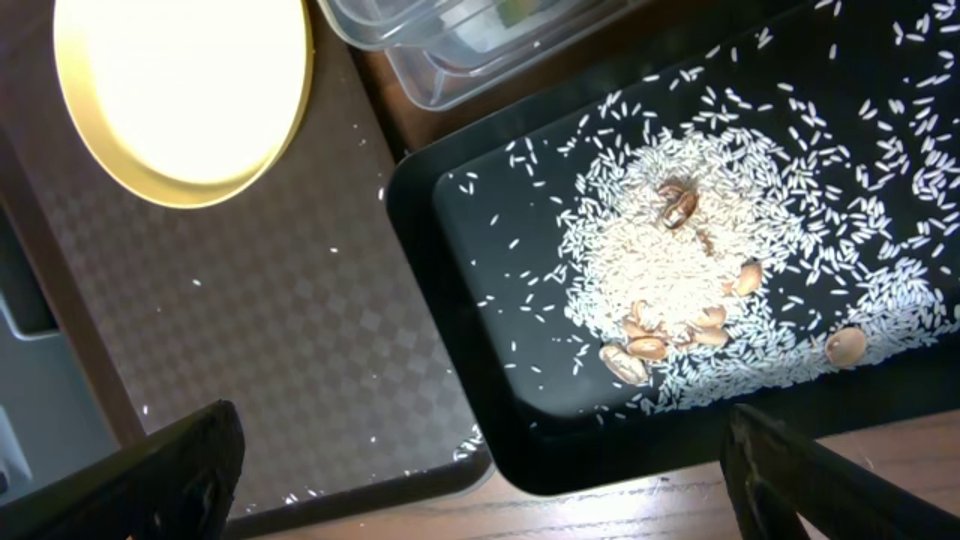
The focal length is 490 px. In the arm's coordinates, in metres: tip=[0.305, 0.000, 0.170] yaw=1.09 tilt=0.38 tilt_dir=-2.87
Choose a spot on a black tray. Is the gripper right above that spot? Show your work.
Black tray: at (561, 456)
Where the gripper would land: (564, 284)
Gap right in the picture: about 0.003 m
Gap up in the picture: about -0.098 m
Picture right, in the arm's axes = (cos(yaw), sin(yaw)) = (cos(1.09), sin(1.09)) = (0.462, 0.887)
Picture up, in the arm's axes = (-sin(yaw), cos(yaw)) = (-0.887, 0.462)
Move = gap right * picture right + gap up * picture up = 0.003 * (0.462, 0.887) + (-0.098) * (-0.887, 0.462) = (0.088, -0.043) m
Goal = tip + move = (0.305, 0.000) + (0.088, -0.043) = (0.393, -0.043) m
Distance to move = sqrt(0.088^2 + (-0.043)^2) = 0.098 m
Lined up (within 0.02 m)? 0.098 >= 0.02, so no
